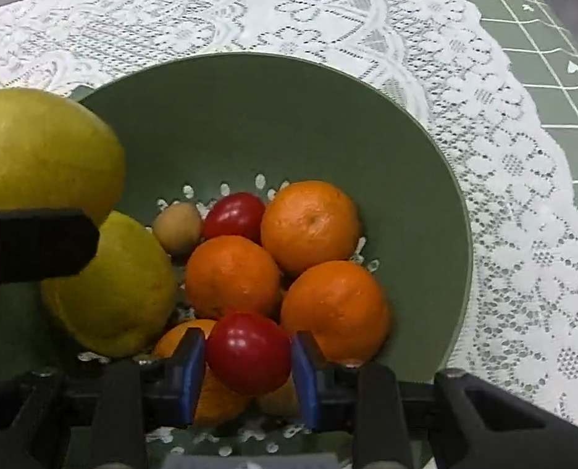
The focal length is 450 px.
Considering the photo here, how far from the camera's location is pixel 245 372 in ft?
0.435

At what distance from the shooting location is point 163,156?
24.0 cm

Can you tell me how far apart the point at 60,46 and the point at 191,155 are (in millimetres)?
257

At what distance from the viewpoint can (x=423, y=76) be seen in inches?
12.59

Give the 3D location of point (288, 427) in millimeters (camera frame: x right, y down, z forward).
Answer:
(1, 84, 190)

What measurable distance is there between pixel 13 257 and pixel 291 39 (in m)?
0.313

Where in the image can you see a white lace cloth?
(504, 163)

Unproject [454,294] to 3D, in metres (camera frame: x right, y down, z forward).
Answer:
(0.054, 0.019, 0.143)

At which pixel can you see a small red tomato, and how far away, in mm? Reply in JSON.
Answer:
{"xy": [248, 352], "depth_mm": 133}

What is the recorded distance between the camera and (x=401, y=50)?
0.338m

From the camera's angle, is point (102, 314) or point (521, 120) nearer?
point (102, 314)

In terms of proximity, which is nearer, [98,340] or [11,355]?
[11,355]

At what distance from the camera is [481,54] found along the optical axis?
1.102 feet

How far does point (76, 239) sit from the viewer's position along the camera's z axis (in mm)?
108

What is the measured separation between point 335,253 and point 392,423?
0.448ft

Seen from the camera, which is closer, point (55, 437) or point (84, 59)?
point (55, 437)

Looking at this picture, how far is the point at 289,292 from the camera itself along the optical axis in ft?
0.640

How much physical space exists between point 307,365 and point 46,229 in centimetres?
7.1

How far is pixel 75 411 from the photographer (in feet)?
0.266
